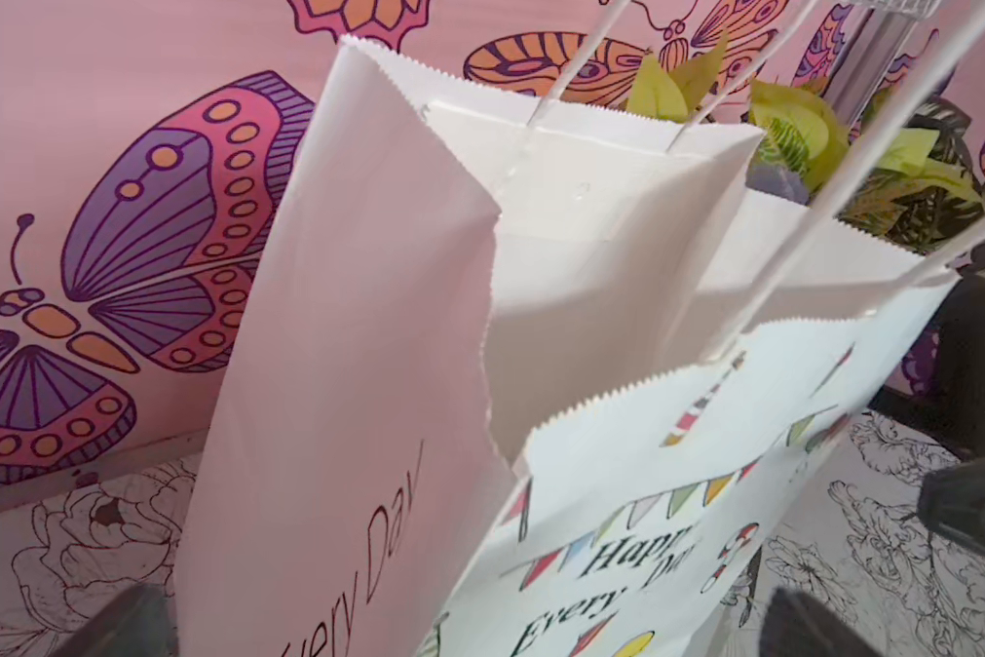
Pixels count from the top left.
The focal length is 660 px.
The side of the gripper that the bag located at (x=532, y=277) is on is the right.
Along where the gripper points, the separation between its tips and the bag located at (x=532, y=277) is 15.5cm.
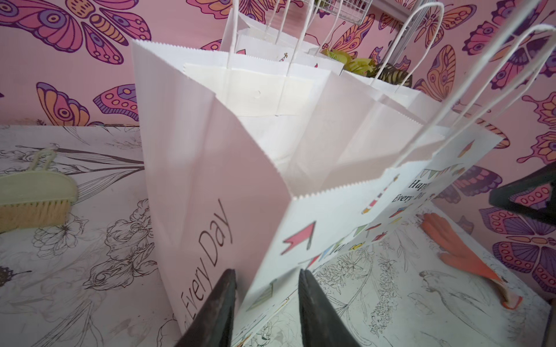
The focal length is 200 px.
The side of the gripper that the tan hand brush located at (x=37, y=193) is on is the left.
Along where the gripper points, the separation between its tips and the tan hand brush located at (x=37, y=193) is 18.4cm.
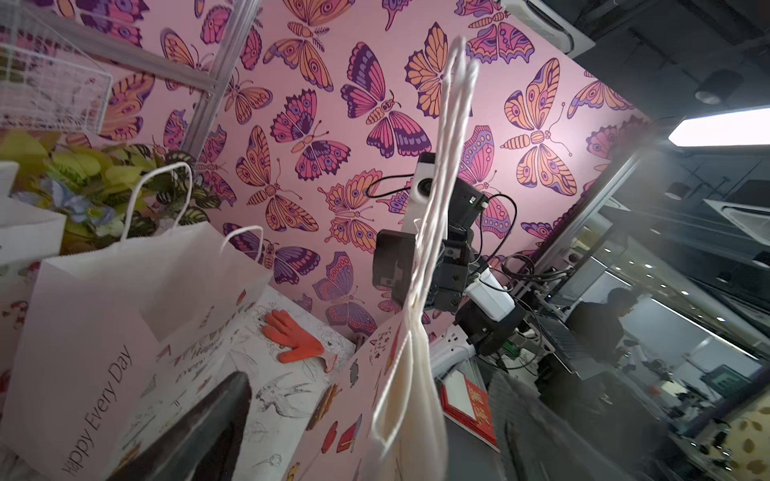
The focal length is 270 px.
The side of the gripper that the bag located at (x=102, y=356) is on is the left.
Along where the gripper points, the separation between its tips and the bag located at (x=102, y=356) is 13.6cm.
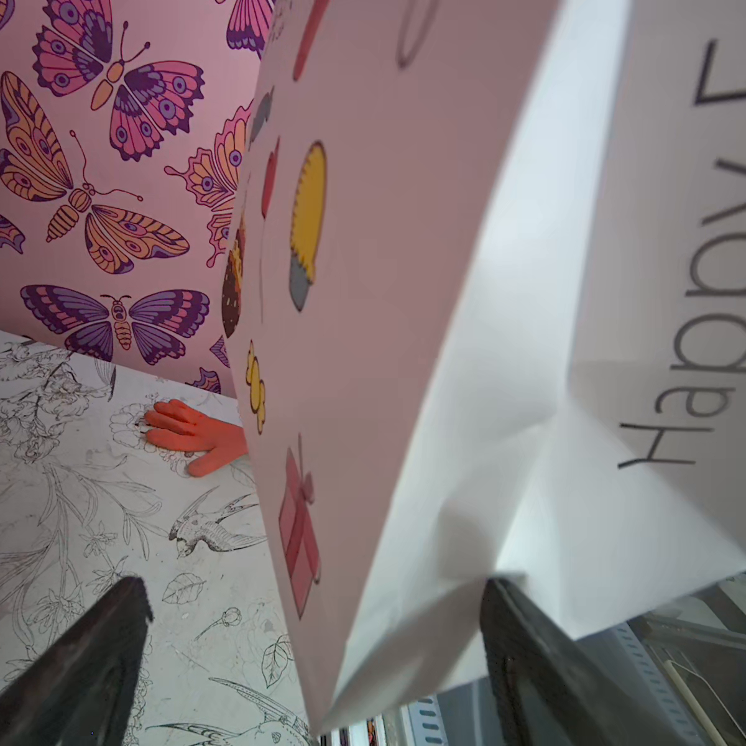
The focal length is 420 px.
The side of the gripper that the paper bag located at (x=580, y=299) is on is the right.
